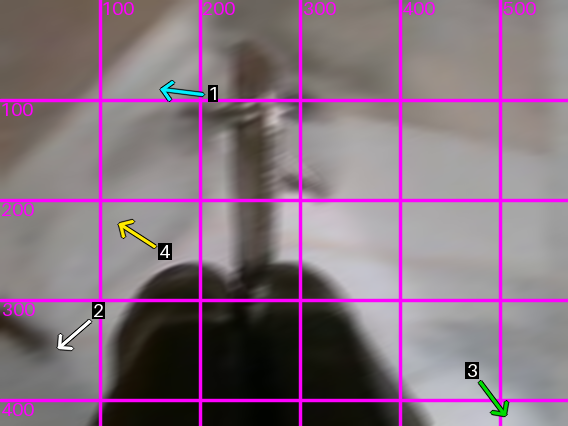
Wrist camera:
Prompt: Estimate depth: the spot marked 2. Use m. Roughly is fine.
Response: The camera is 0.65m from the spot marked 2.

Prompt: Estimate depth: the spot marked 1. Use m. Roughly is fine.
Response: 0.70m, roughly.

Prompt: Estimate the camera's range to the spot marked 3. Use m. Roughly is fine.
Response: Close to 0.70m.

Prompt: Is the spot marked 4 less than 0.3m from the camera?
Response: no

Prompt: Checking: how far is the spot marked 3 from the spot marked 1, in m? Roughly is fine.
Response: 0.44m or so.

